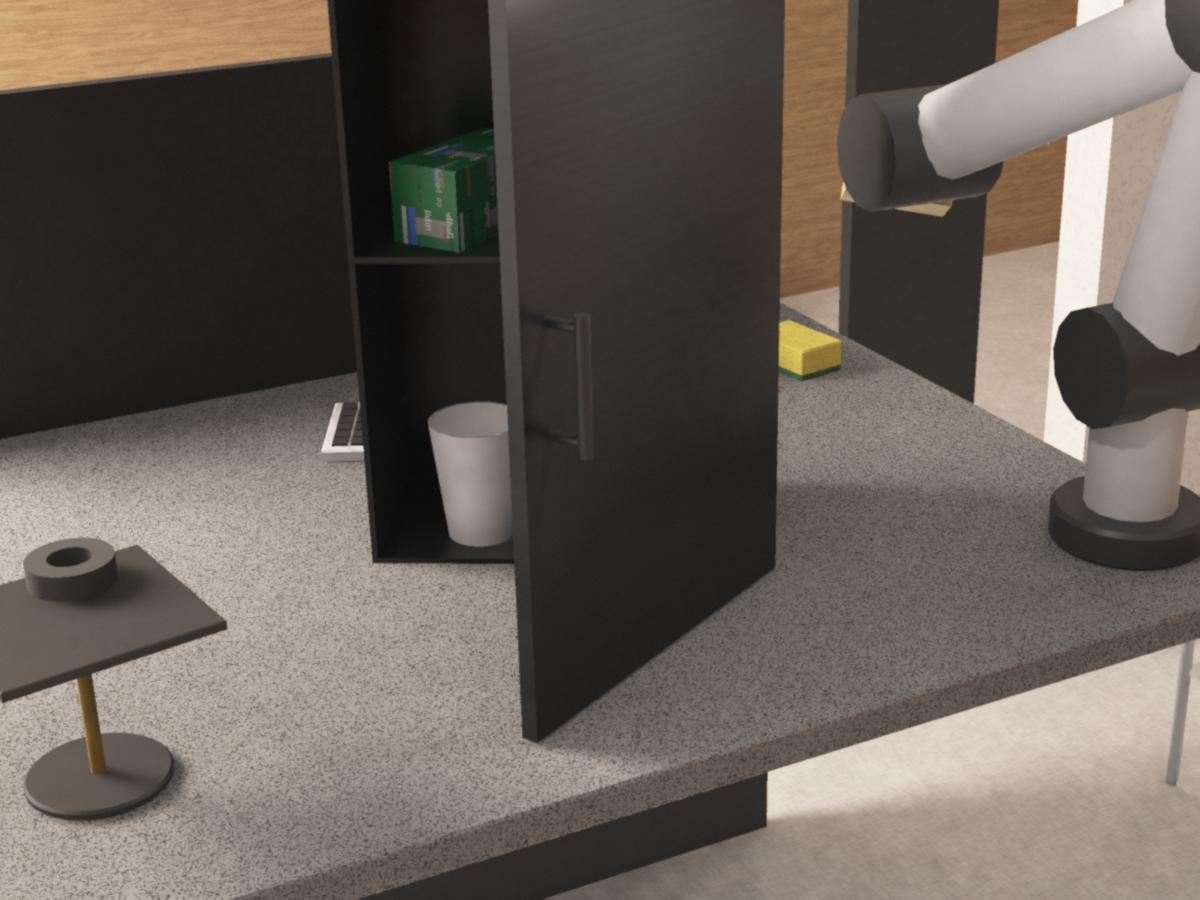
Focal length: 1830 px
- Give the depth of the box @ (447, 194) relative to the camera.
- Maybe 1.50 m.
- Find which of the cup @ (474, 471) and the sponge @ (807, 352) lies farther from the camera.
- That would be the sponge.
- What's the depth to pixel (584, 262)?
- Looks like 1.26 m.
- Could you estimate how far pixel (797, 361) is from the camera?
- Looks like 2.00 m.
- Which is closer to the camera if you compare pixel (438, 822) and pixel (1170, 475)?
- It looks like pixel (438, 822) is nearer.
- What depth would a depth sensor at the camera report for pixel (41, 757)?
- The depth is 1.33 m.
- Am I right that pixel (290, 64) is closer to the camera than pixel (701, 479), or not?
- no
